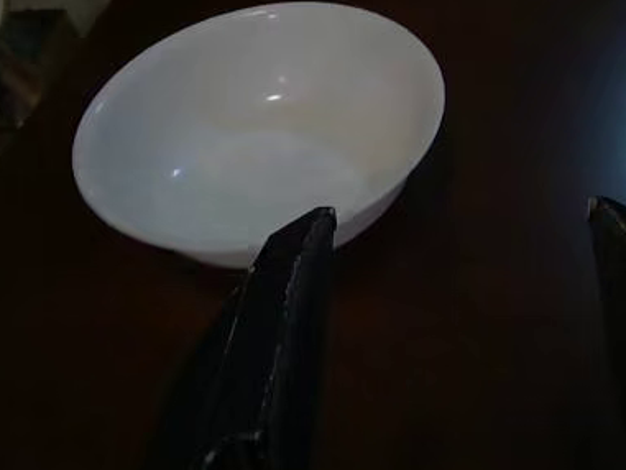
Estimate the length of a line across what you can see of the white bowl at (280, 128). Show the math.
Physical size ≈ 14.4 cm
Endpoints: (76, 176), (443, 91)
Apparent size = √((443 - 76)² + (176 - 91)²) = 377 px
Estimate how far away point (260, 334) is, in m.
0.074
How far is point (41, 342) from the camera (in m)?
0.249
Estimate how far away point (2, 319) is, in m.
0.259
